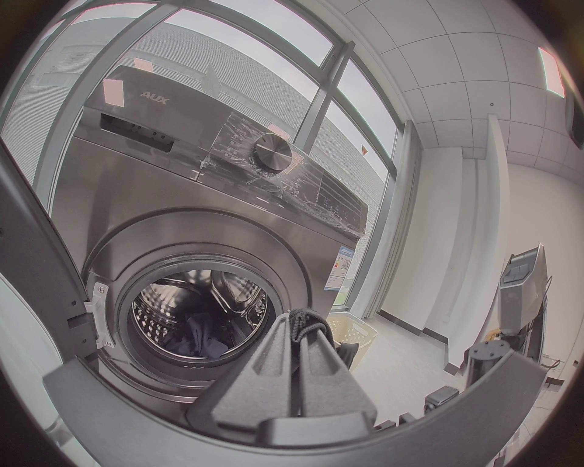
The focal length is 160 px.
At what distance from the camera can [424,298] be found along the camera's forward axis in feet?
5.348

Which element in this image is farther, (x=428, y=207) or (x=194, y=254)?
(x=428, y=207)

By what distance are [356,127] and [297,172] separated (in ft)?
5.410

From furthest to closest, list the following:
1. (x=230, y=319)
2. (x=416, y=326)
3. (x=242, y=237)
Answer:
(x=416, y=326) → (x=230, y=319) → (x=242, y=237)

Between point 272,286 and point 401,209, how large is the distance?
205.7 cm

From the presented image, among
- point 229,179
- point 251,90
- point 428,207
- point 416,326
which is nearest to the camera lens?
point 229,179

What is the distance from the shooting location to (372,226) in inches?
74.19

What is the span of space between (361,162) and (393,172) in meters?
0.725

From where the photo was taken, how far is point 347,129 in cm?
131.1

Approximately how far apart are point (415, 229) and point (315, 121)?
205.0 cm

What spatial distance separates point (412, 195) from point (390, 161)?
618mm

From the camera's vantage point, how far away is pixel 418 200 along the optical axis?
198.3 centimetres

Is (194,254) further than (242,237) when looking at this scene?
No

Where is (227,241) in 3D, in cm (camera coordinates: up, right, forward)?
(-1.2, -9.7, 22.7)

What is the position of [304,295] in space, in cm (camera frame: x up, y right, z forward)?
(-13.6, 2.9, 32.9)

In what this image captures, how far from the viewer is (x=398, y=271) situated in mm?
1989

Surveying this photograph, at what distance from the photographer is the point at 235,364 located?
304 mm

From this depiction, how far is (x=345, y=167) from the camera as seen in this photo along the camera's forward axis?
4.537 feet

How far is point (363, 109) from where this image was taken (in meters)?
1.371

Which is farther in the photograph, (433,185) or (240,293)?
(433,185)

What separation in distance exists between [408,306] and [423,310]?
0.695 feet

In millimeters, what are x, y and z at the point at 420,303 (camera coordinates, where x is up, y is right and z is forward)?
(-953, 1735, 1648)

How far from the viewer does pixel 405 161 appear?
1.716 metres
